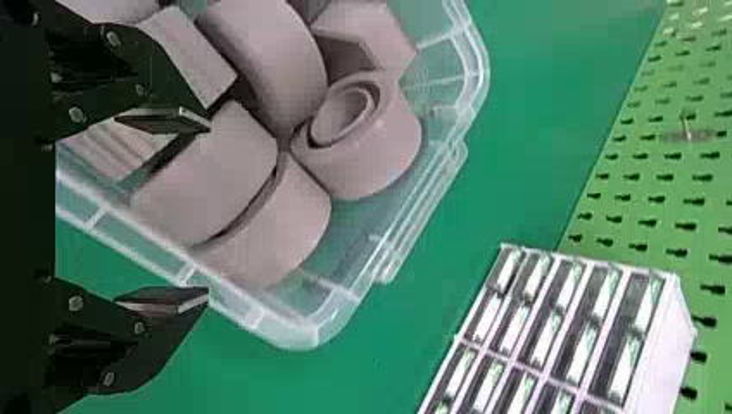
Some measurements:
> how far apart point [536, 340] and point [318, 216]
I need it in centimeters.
Roughly 34.5 centimeters.
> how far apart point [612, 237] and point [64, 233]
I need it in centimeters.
Roughly 74.3 centimeters.
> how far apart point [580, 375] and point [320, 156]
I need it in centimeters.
Roughly 37.4 centimeters.
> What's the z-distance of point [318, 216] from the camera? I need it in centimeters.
Roughly 27.4 centimeters.
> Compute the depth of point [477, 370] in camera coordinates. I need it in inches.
Roughly 18.9 inches.
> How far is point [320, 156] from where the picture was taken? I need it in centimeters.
Roughly 27.0 centimeters.
